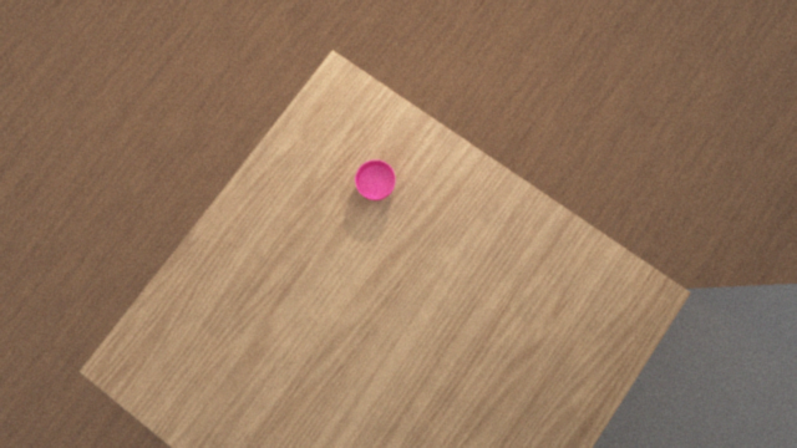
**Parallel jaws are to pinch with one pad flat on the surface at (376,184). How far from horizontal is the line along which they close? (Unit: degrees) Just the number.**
90

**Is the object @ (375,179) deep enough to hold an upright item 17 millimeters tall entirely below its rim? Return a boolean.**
True

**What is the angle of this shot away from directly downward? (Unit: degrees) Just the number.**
9

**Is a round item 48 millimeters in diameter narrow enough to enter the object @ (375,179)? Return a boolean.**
True

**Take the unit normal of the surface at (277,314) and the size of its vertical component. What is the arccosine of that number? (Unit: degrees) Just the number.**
0

